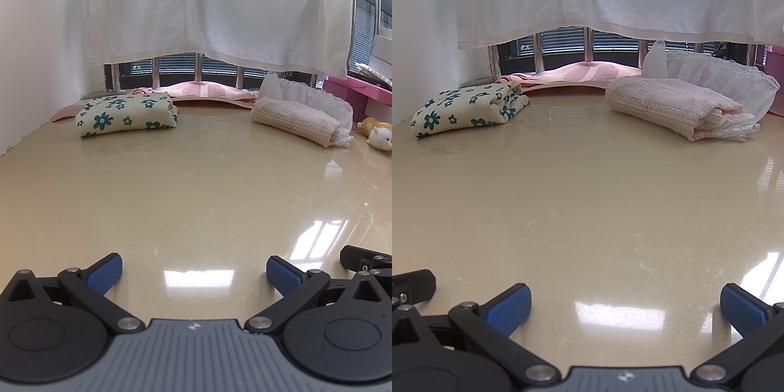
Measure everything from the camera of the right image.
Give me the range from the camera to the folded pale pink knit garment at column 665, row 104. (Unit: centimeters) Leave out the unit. 33.5
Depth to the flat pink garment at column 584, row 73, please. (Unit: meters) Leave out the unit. 0.648
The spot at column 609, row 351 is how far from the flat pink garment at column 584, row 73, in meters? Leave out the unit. 0.637
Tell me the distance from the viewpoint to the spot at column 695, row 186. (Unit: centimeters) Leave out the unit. 24.4
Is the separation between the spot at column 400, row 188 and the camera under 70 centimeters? Yes.
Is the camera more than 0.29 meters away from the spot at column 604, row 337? No.
